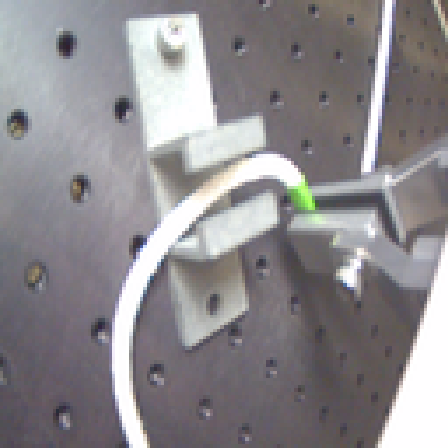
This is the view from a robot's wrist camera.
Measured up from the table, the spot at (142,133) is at 0 mm.
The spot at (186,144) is 29 mm above the table.
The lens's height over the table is 115 mm.
